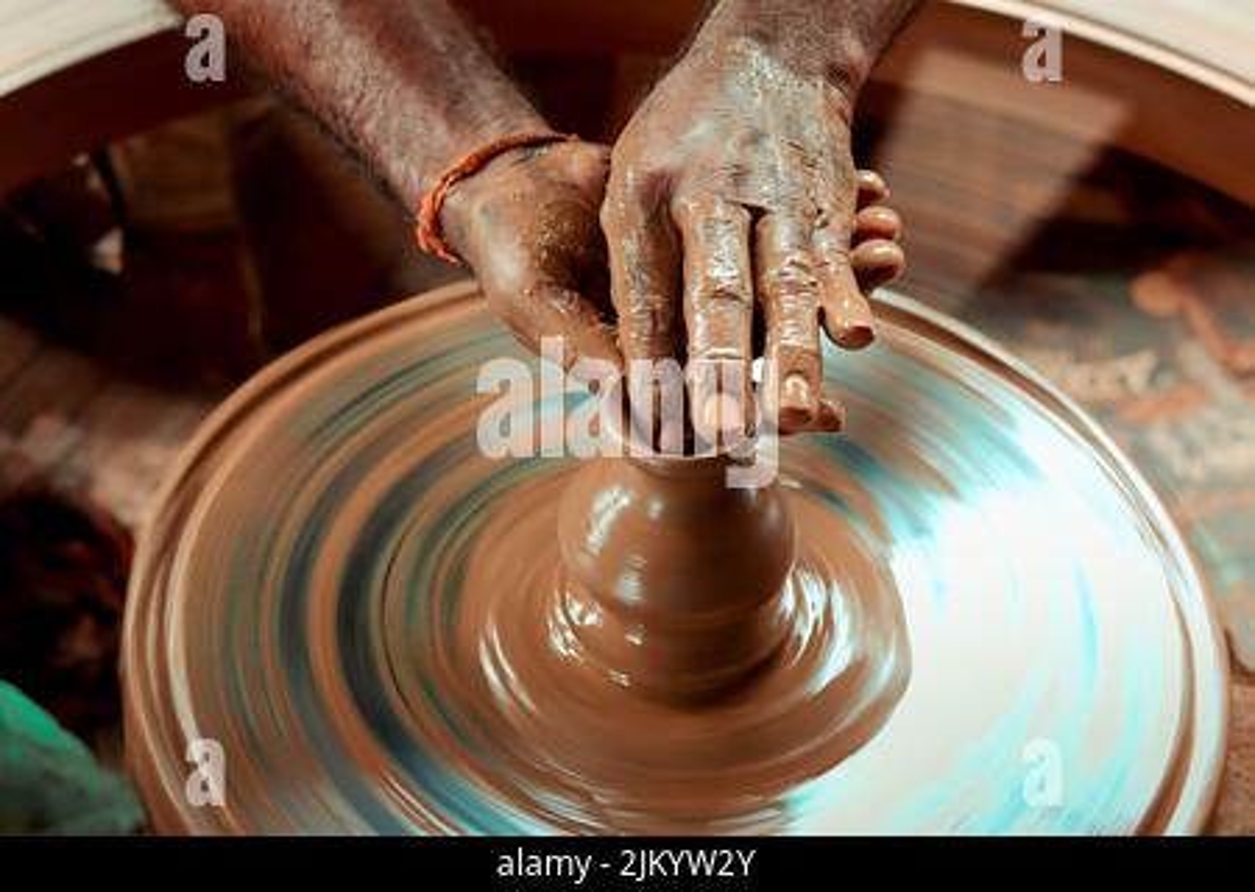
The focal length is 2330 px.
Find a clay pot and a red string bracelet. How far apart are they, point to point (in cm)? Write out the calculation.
Clay pot: at (673, 572), depth ≈ 81.0 cm
Red string bracelet: at (461, 174), depth ≈ 84.1 cm
Gap across the image ≈ 16.1 cm
Depth gap = 84.1 − 81.0 = 3.1 cm
Straight-line distance = √(gap across the image² + depth gap²) = √(16.1² + 3.1²) = 16.4 cm
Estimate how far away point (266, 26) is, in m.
0.944
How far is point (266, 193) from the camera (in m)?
1.074
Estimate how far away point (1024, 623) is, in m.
0.881
